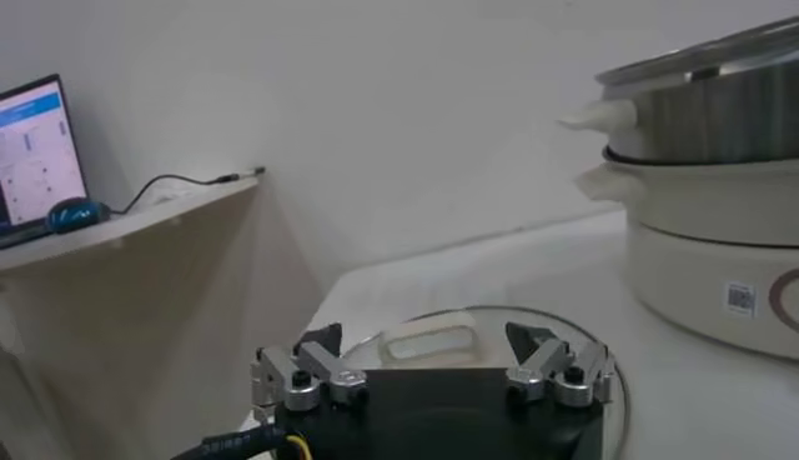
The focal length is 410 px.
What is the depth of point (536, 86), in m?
0.632
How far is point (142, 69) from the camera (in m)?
0.704
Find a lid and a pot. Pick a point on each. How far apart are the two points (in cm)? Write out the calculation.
Lid: at (772, 39), depth ≈ 22.3 cm
Pot: at (697, 105), depth ≈ 26.3 cm
Gap in the image plane ≈ 2.6 cm
Depth gap = 26.3 - 22.3 = 4.0 cm
Distance = sqrt(gap in the image plane^2 + depth gap^2) = sqrt(2.6^2 + 4.0^2) = 4.8 cm
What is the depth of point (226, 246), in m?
0.781
